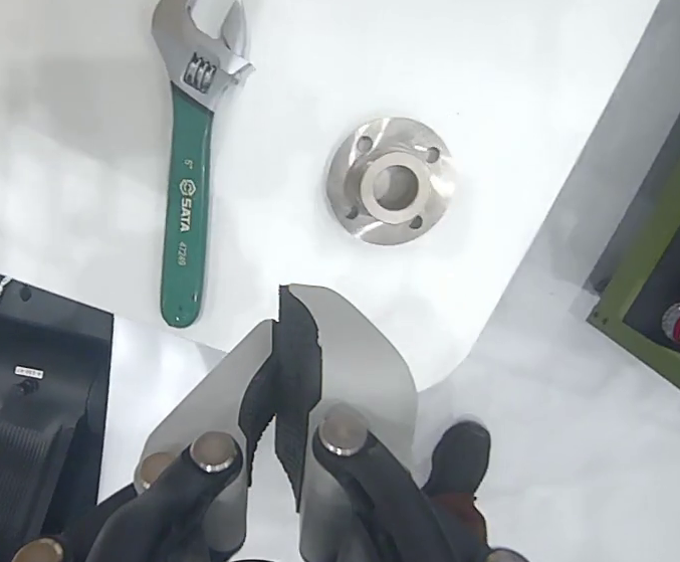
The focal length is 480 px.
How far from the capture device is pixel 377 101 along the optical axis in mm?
219

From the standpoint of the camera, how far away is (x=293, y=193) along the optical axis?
0.230 m

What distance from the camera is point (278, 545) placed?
1.067 meters

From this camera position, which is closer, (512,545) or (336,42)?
(336,42)

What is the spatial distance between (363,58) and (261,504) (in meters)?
1.033

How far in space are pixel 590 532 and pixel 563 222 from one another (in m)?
0.719

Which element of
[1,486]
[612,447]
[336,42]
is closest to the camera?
[336,42]

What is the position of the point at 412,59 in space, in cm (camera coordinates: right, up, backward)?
(2.9, 9.4, -21.5)

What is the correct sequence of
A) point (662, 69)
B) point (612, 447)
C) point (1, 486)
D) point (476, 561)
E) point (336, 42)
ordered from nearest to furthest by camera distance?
point (476, 561), point (336, 42), point (1, 486), point (662, 69), point (612, 447)

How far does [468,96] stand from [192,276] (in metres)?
0.151

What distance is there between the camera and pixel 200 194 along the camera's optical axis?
220mm

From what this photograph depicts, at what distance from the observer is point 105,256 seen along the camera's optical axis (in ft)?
0.771

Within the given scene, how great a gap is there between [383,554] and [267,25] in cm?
20.7

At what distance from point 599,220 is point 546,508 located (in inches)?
24.73

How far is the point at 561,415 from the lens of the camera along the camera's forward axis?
1.000 m

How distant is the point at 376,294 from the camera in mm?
246

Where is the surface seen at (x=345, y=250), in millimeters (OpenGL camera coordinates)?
(0, 14, -239)

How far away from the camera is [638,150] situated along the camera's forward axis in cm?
86.4

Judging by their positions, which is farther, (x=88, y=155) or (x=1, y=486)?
(x=1, y=486)

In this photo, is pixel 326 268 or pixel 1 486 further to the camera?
pixel 1 486

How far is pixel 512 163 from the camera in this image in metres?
0.230

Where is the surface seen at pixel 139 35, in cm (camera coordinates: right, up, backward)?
(-8.9, 10.7, -20.7)

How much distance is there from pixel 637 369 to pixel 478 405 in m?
0.318
